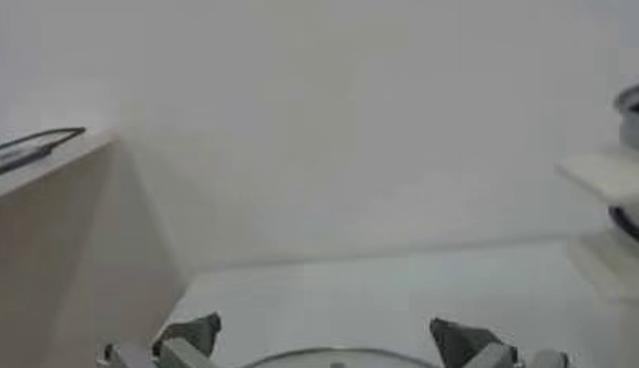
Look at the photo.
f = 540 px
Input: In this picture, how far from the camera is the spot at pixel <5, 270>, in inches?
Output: 30.1 in.
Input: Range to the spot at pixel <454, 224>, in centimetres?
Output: Looks like 68.3 cm.
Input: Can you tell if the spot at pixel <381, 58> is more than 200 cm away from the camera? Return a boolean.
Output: false
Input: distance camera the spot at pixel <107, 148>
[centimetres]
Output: 69.8 cm, roughly.
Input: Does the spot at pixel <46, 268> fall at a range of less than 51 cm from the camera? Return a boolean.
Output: false
